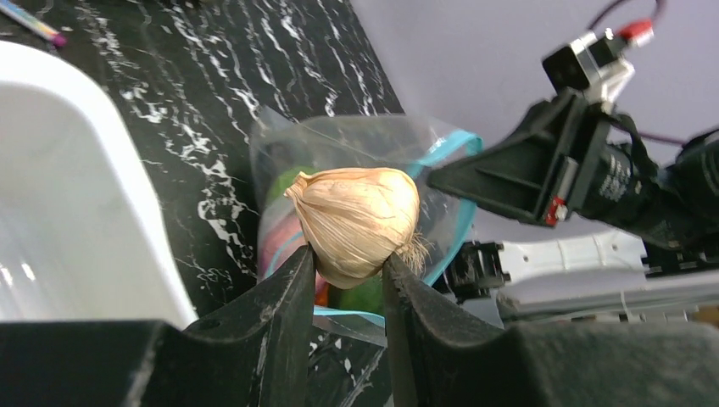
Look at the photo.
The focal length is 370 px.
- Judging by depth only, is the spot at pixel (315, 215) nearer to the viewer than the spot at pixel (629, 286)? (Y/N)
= Y
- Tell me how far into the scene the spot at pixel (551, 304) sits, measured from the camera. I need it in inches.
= 31.9
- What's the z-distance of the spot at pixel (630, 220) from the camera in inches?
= 11.0
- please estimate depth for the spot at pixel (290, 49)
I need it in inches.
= 22.4
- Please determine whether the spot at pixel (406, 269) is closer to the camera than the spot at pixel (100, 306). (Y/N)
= Y
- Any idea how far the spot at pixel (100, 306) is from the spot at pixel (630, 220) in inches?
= 15.7
